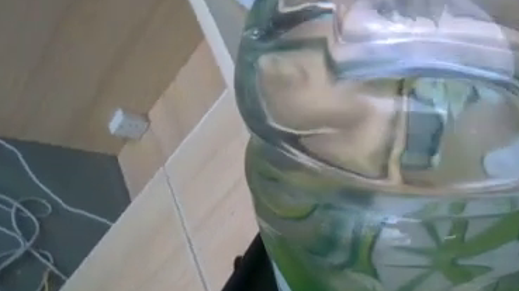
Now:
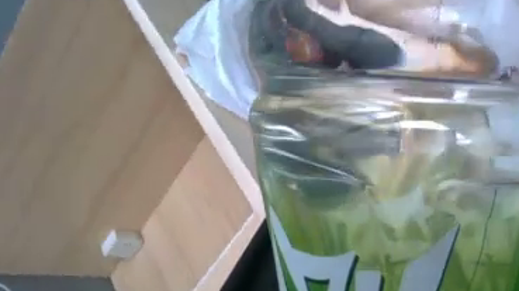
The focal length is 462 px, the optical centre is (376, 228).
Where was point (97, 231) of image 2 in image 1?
[104, 108]
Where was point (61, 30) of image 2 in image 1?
out of view
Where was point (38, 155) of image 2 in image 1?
[47, 20]
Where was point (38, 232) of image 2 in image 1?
[47, 101]
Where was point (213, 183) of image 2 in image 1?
[220, 73]
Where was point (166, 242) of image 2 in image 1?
[172, 128]
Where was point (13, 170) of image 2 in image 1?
[22, 33]
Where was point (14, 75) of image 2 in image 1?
out of view
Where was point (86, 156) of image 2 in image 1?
[95, 28]
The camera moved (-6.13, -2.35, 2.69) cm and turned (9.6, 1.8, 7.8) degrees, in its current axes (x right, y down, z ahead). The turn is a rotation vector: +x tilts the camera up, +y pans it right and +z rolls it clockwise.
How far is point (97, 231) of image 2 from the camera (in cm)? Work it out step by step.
Match in image 1: (104, 108)
Lens distortion: small
With the camera's turn undone = (104, 108) rotated by (-9.6, -1.8, -7.8) degrees = (82, 225)
Parallax in x = 82 - 97 = -15 px
Pixels from centre = 82 - 376 = -294 px
Depth = (focal length * move right - pixels from centre * move ahead) / parallax = (462 * (-6.13) - (-294) * 2.69) / (-15) = (-2832.06 - (-790.86)) / (-15) = -2041.2 / (-15) = 136.1 cm
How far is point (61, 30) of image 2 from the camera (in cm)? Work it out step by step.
Match in image 1: out of view, so can't triangulate
Depth by eye: about 97.2 cm
